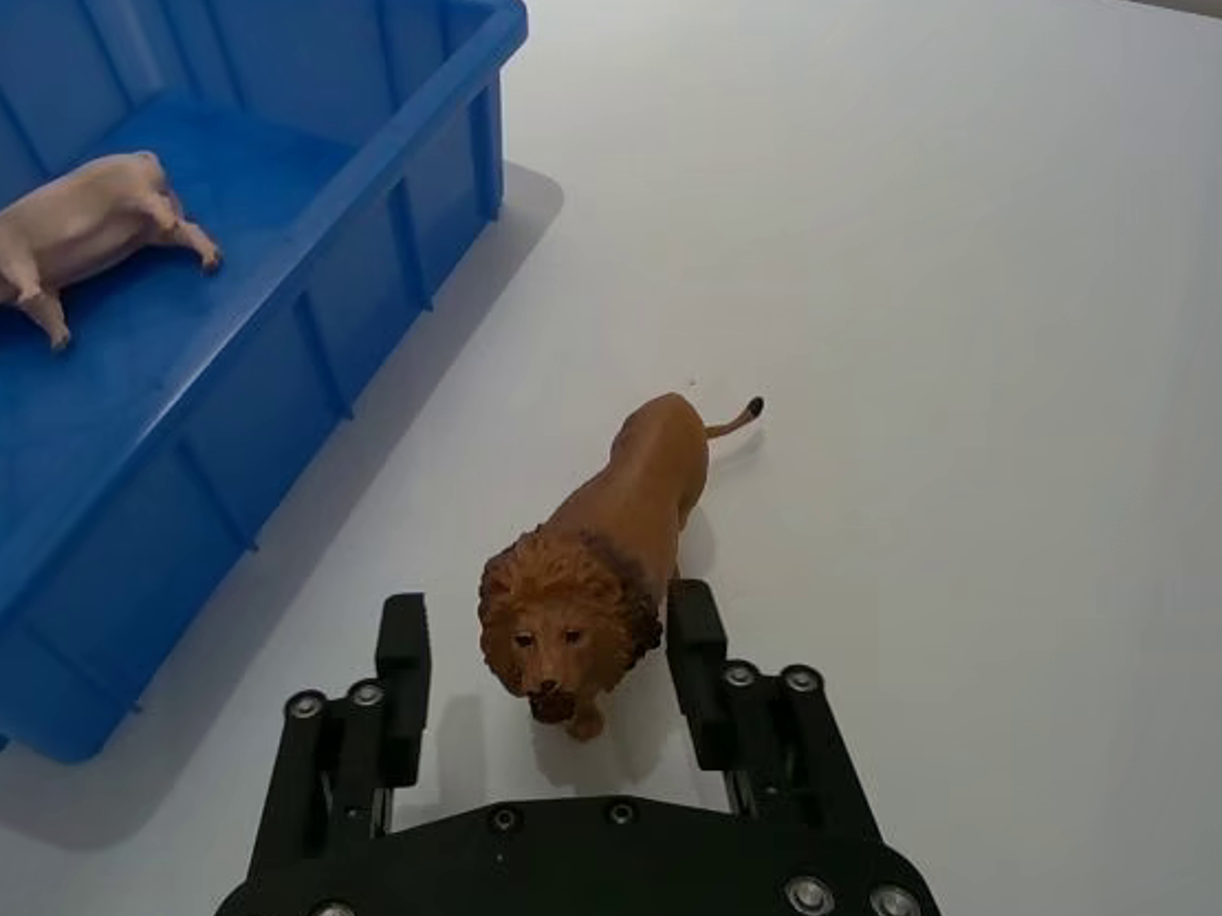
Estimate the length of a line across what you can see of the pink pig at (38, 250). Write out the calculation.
Real span ~ 4.2 cm
Edge pixels: (18, 199), (69, 328)
Span in pixels = sqrt((69 - 18)**2 + (328 - 199)**2) = 139 px
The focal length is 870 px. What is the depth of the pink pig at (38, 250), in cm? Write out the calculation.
Distance from the camera = focal length * real span / span in pixels = 870 * 4.2 / 139 = 26.3 cm
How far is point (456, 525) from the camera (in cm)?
23.3
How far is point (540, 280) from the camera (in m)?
0.288
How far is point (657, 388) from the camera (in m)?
0.259
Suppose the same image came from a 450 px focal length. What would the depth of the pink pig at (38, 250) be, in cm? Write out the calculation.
Distance from the camera = focal length * real span / span in pixels = 450 * 4.2 / 139 = 13.6 cm
